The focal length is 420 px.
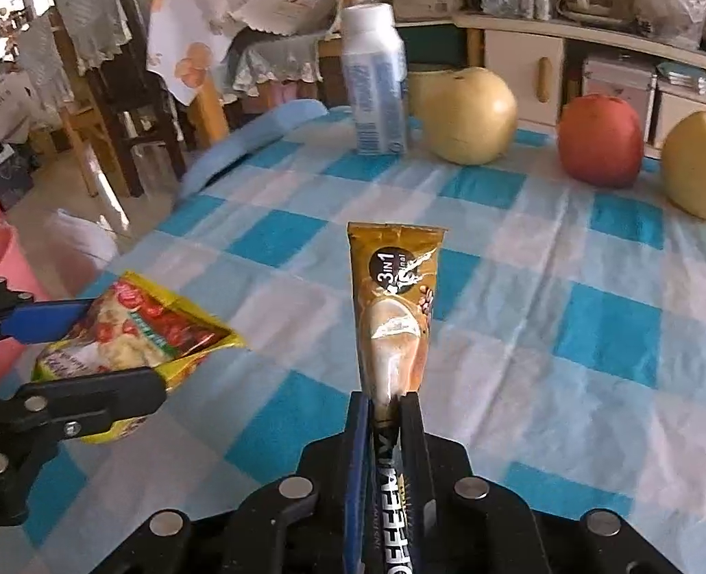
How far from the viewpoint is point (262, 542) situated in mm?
62

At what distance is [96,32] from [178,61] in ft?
1.04

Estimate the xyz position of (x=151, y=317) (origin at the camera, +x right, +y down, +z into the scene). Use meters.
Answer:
(-0.081, 0.011, 0.156)

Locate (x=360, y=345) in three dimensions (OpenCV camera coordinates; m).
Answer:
(0.002, 0.018, 0.129)

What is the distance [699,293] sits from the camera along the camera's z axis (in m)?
0.19

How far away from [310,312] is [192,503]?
0.389ft

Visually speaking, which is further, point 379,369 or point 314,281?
point 314,281

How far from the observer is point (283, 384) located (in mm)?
199

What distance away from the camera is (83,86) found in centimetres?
123.2

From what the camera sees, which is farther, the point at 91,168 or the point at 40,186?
the point at 40,186

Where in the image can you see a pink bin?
[6, 260]

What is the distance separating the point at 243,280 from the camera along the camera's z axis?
264 mm

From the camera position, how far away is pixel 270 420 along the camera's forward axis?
18.4 centimetres

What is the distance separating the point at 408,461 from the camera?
89 millimetres

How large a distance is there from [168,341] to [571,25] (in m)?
1.27

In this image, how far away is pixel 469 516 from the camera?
7.1cm

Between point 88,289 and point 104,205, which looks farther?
point 104,205

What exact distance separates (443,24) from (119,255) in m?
1.29
